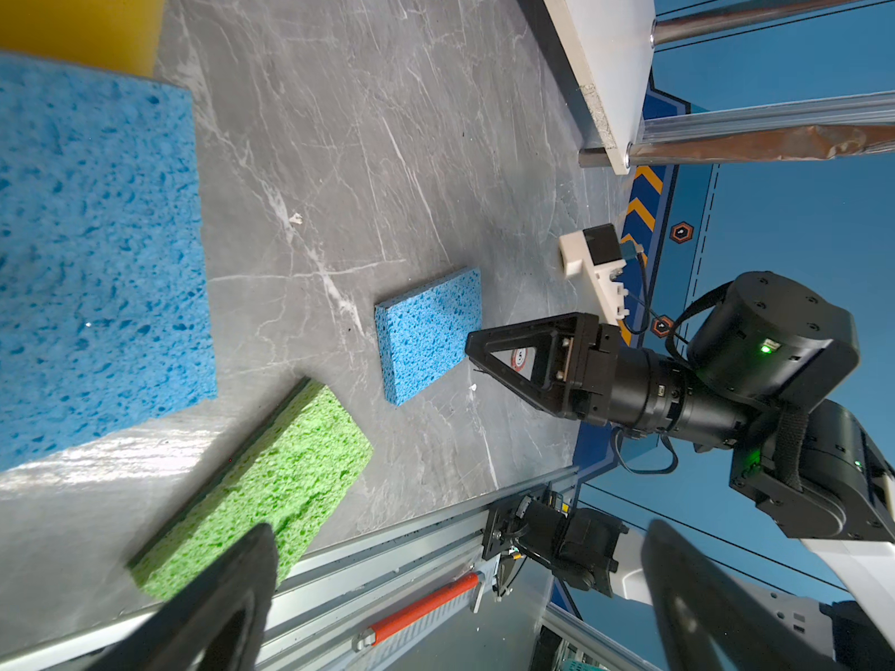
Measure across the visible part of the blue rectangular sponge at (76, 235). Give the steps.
Actual size ≈ 12.0 cm
Endpoints: (76, 66), (76, 444)
Size in pixels = 444 − 66 = 378 px
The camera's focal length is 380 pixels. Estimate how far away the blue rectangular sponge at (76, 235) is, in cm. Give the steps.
Depth = focal length × actual size ÷ size in pixels = 380 × 12.0 ÷ 378 = 12.1 cm
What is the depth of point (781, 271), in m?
0.71
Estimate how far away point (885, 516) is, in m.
0.23
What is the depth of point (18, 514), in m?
0.14
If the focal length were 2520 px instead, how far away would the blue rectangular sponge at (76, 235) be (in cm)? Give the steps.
Depth = focal length × actual size ÷ size in pixels = 2520 × 12.0 ÷ 378 = 80.0 cm
